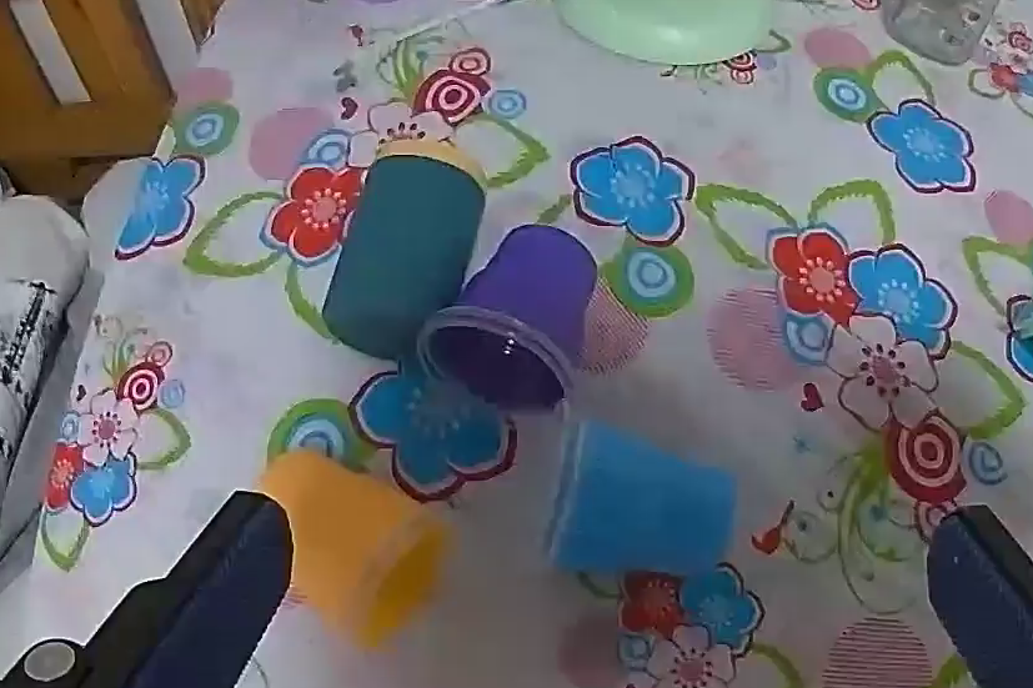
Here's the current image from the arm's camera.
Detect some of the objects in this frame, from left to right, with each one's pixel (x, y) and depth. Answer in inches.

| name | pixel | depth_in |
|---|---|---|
| orange cup | [367, 556] | 10.7 |
| dark teal cylindrical container | [410, 240] | 14.7 |
| purple cup | [512, 337] | 12.9 |
| blue cup | [623, 503] | 11.9 |

